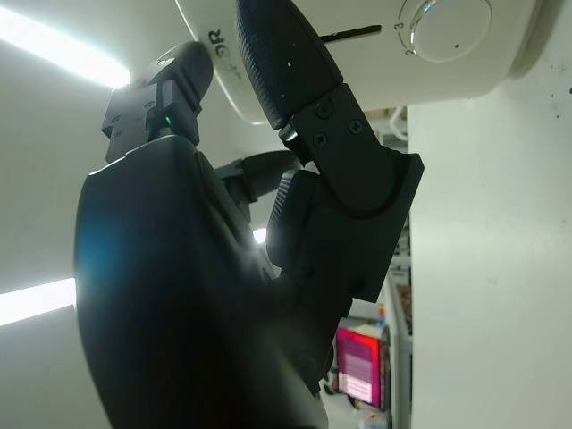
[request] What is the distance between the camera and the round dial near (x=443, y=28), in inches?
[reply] Depth: 4.1in.
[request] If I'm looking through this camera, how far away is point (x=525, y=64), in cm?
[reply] I'd say 13.4cm.
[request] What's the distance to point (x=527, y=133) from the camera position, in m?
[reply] It's roughly 0.136m from the lens.
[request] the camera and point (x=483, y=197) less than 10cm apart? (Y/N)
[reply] N.
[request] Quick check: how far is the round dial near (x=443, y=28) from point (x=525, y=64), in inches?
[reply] Straight line: 2.7in.
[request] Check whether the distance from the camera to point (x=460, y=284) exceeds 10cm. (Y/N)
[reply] Y.
